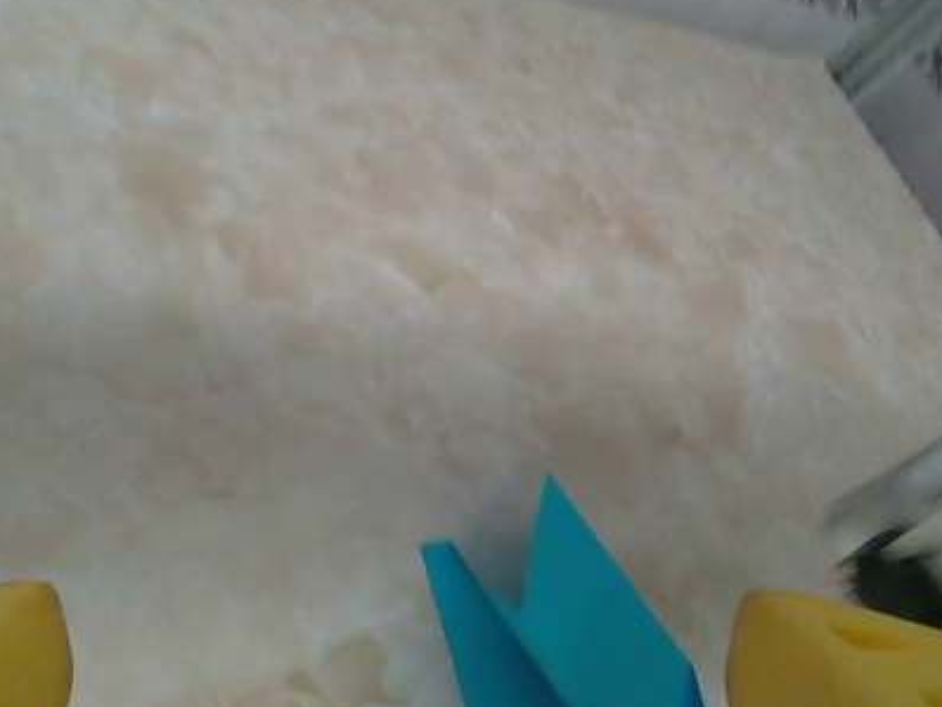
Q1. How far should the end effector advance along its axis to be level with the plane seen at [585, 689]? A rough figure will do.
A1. 17 centimeters

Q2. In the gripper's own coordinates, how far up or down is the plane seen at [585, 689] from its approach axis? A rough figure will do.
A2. down 21 centimeters

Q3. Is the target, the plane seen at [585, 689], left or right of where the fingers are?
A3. right

